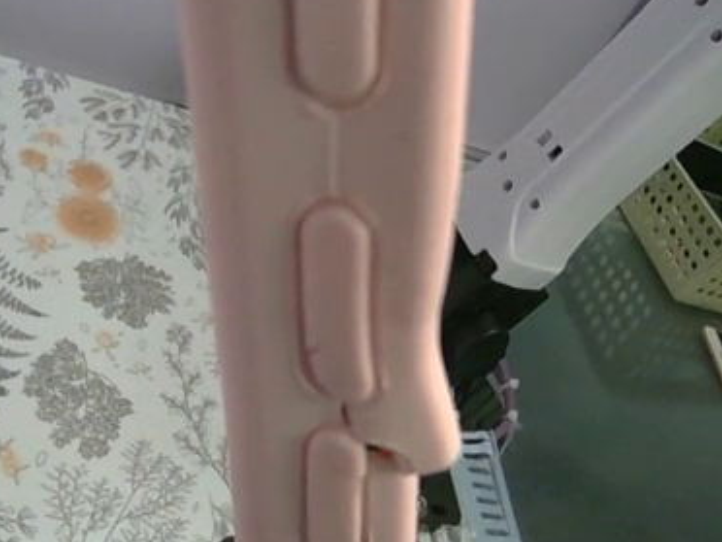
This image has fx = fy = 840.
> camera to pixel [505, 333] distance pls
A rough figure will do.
around 0.46 meters
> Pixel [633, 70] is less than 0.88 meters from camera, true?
yes
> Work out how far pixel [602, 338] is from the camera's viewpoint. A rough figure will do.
around 0.74 meters
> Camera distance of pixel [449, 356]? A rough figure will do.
around 0.46 meters
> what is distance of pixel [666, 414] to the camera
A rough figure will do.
around 0.71 meters
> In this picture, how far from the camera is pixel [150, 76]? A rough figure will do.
around 0.70 meters
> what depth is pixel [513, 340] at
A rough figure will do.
around 0.67 meters
